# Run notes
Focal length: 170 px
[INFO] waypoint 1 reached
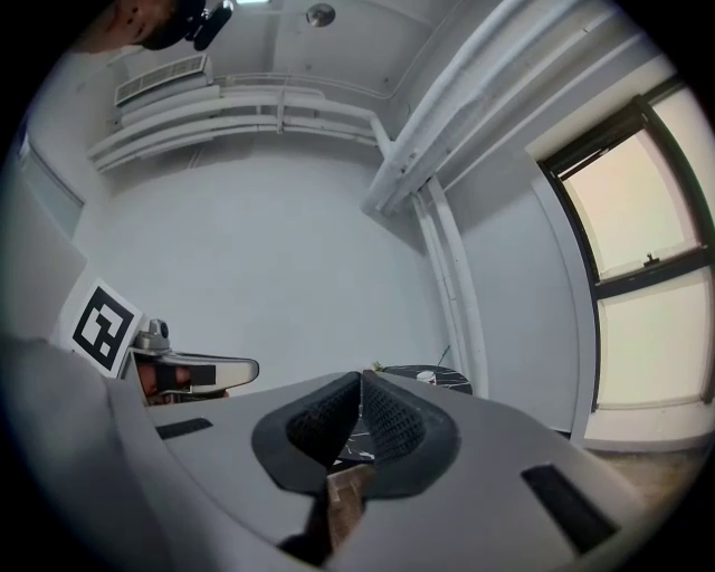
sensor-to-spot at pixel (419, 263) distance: 1.59 meters
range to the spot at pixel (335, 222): 1.36 meters
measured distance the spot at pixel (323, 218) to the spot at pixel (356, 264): 0.48 meters
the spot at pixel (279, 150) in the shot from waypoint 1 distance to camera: 1.33 meters
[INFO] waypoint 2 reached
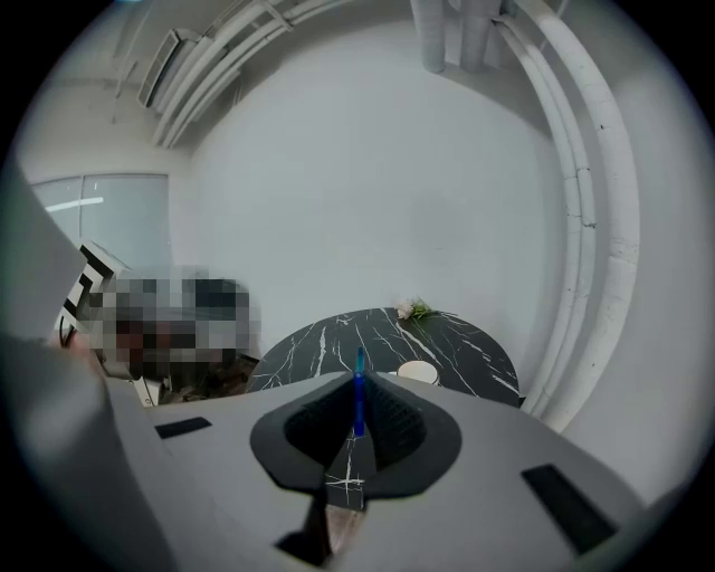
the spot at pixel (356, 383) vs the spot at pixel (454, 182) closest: The spot at pixel (356, 383)
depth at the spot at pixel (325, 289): 1.04 meters
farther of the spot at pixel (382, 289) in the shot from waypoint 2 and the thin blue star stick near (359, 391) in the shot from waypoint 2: The spot at pixel (382, 289) in the shot from waypoint 2
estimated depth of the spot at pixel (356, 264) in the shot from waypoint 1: 1.34 meters
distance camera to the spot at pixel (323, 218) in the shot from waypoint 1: 1.33 meters
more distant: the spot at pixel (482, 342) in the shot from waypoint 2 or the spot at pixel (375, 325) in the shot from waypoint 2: The spot at pixel (375, 325) in the shot from waypoint 2
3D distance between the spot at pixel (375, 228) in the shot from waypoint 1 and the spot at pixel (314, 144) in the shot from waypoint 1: 1.21 meters
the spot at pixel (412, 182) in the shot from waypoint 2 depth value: 0.72 meters
